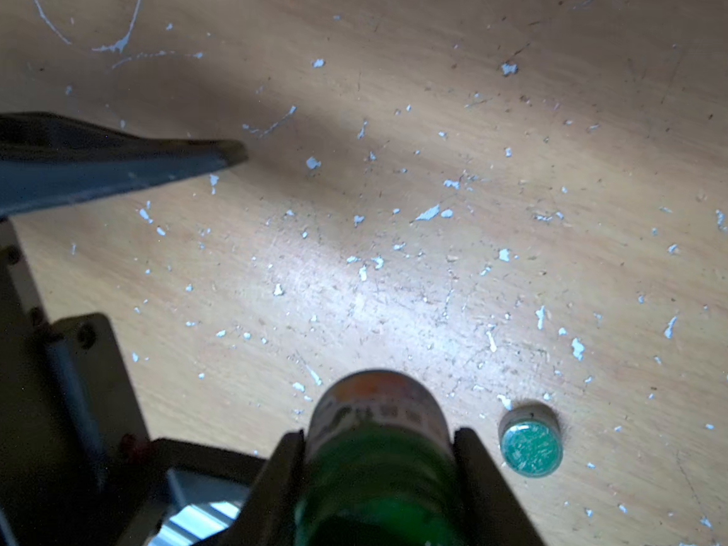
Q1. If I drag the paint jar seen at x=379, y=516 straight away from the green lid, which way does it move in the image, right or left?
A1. left

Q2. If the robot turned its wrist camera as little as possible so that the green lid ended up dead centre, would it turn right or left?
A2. right

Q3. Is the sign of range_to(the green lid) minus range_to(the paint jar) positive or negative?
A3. positive

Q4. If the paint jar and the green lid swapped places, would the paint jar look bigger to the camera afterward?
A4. no

